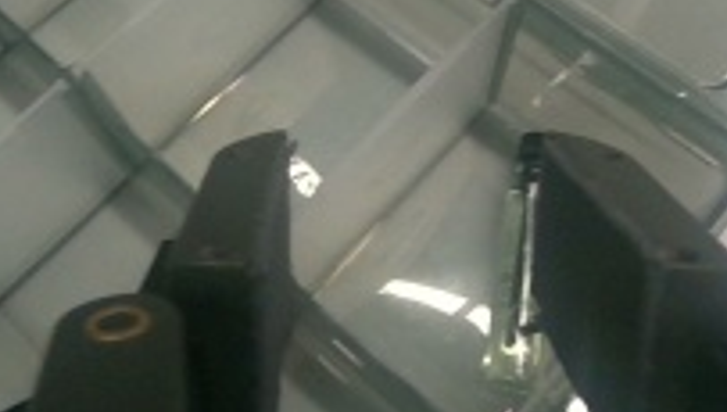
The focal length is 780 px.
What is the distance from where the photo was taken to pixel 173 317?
2.79 inches

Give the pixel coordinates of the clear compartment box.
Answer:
[30, 59]

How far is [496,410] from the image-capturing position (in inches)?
6.01

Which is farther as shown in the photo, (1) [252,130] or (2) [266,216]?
(1) [252,130]

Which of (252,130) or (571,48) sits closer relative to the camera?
(571,48)

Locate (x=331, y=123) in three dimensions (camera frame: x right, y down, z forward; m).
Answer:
(-0.007, -0.019, 0.174)

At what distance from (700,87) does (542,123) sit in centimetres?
3.5

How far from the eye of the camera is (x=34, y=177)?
145 millimetres

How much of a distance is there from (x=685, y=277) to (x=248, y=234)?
42mm

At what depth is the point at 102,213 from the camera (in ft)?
0.55

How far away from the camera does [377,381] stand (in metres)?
0.15

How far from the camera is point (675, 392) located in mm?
77

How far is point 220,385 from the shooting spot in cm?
7.7

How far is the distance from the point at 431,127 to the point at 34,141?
7.3cm

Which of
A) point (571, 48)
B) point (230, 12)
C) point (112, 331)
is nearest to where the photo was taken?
point (112, 331)

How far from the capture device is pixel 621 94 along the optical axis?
13.7 centimetres

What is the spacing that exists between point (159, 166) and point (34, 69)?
0.134 ft

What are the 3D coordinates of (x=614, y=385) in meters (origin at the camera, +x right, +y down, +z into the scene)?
(0.026, 0.019, 0.084)
